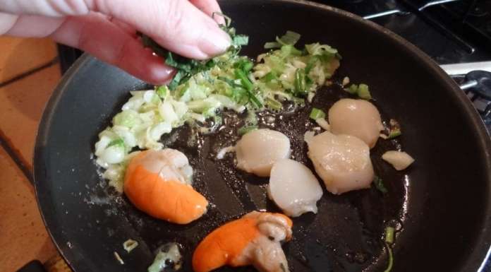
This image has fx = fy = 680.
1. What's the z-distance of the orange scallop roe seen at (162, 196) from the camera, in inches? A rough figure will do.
Somewhere near 15 inches.
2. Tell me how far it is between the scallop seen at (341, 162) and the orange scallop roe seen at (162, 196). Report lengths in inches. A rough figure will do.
Straight line: 4 inches.
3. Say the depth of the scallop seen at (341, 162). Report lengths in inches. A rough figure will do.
The depth is 16 inches.
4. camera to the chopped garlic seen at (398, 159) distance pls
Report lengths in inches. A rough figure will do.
It's 16 inches away.
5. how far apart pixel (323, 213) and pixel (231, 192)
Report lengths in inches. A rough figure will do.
It's about 2 inches.
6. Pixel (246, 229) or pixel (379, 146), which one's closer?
Pixel (246, 229) is closer.
